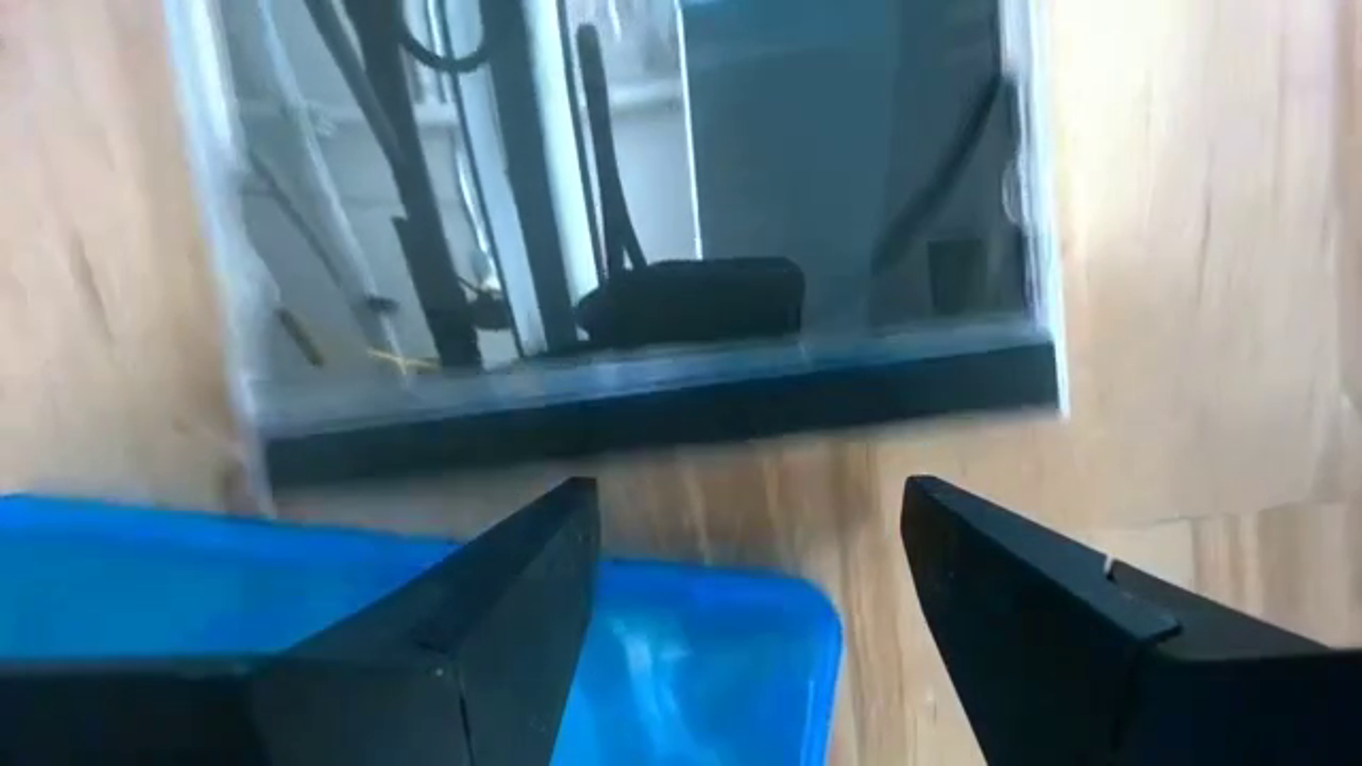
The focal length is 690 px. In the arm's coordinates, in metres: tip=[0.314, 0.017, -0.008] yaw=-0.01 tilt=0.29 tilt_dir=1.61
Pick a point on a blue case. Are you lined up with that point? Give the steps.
Blue case: pixel (320, 586)
Spot straight below the gripper: (757, 494)
Offset right in the image ~ -0.072 m
Offset up in the image ~ -0.015 m
Image right, in the arm's axes = (cos(yaw), sin(yaw)) = (cos(-0.01), sin(-0.01)) = (1.000, -0.010)
Image up, in the arm's axes = (-sin(yaw), cos(yaw)) = (0.010, 1.000)
Move = offset right * image right + offset up * image up = -0.072 * (1.000, -0.010) + (-0.015) * (0.010, 1.000) = (-0.072, -0.014) m
Target = tip + move = (0.314, 0.017) + (-0.072, -0.014) = (0.242, 0.003) m
Distance to move = sqrt((-0.072)**2 + (-0.014)**2) = 0.073 m
Lined up (within 0.02 m)? 0.073 >= 0.02, so no
